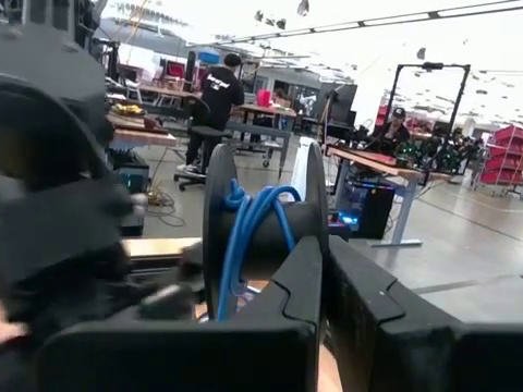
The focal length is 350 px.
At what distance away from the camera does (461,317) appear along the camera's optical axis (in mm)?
2211

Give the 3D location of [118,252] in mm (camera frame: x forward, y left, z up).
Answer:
(187, 73, -30)

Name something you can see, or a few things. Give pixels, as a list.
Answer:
- black round puck (264,225)

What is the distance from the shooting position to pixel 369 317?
0.201ft

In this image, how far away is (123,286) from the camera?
0.654 ft

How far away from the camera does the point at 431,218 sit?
4.382 meters

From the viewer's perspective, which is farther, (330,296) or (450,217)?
(450,217)

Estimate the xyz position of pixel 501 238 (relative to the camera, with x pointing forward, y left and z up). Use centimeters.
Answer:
(397.8, -288.0, -50.3)

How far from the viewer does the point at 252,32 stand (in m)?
5.273

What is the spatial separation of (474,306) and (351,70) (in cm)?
390.4

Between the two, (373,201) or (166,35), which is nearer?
(373,201)

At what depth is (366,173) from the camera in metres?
3.529

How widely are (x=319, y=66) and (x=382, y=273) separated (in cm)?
559.4

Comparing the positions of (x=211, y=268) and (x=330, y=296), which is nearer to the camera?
(x=330, y=296)

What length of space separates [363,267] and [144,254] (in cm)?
67.9

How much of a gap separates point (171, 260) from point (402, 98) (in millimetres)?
3785

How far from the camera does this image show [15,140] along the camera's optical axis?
0.185 metres

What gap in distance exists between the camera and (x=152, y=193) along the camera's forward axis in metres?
3.333
